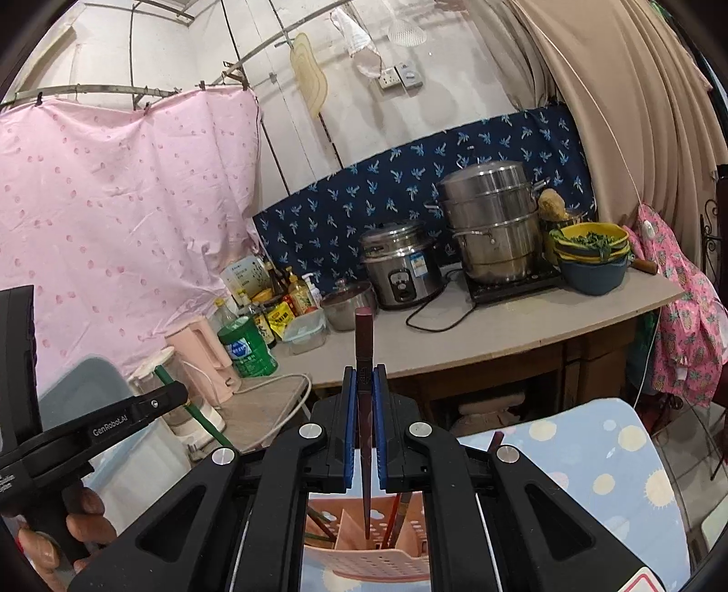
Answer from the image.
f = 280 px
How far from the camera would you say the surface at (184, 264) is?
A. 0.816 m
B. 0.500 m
A
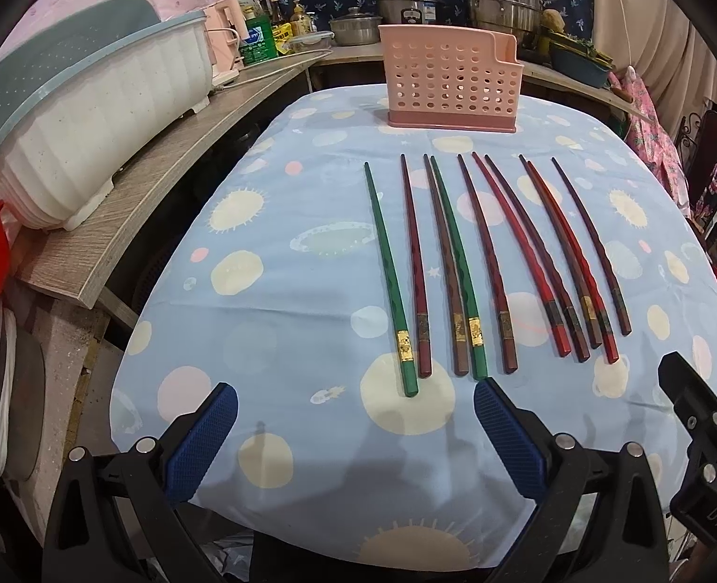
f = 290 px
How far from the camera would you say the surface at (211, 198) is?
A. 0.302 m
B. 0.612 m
A
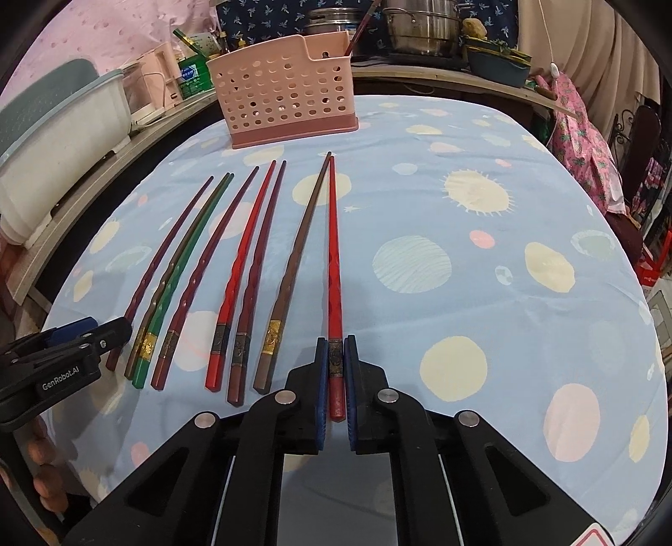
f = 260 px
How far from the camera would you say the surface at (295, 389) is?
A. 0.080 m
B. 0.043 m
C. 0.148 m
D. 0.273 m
A
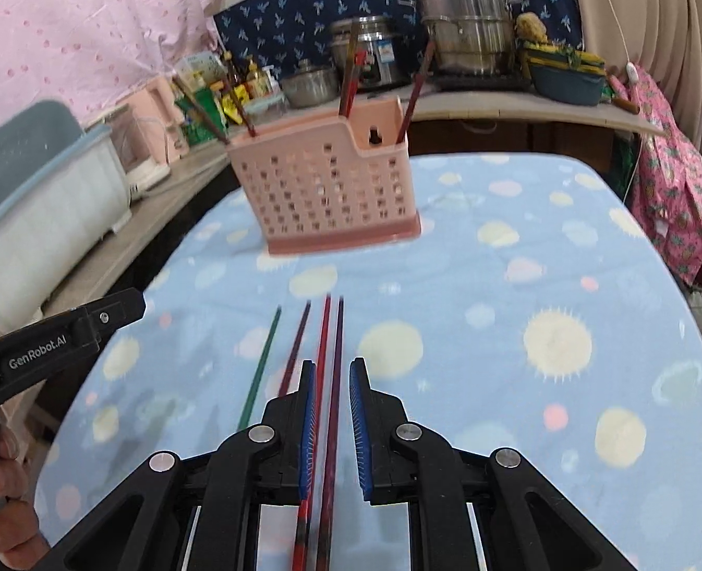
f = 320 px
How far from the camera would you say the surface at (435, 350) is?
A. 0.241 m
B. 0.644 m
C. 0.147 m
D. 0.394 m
A
